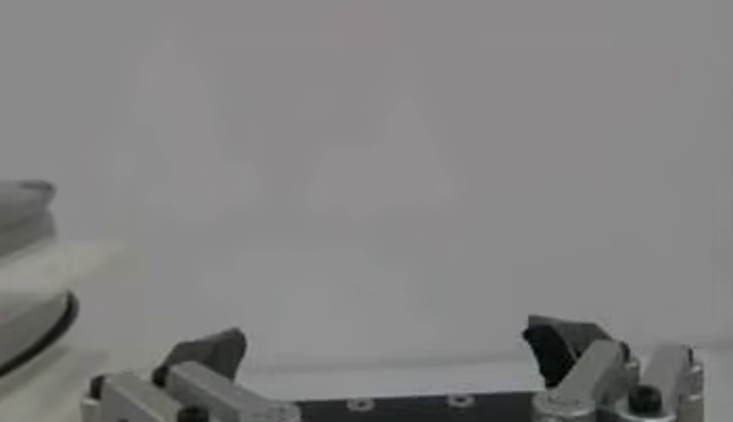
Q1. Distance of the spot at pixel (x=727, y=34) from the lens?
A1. 57.2 cm, roughly.

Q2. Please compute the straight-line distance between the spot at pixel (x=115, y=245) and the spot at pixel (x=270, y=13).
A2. The distance is about 26.5 cm.

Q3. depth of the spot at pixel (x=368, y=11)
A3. Looks like 58.7 cm.

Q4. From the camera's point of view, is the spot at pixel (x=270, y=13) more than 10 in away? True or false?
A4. true

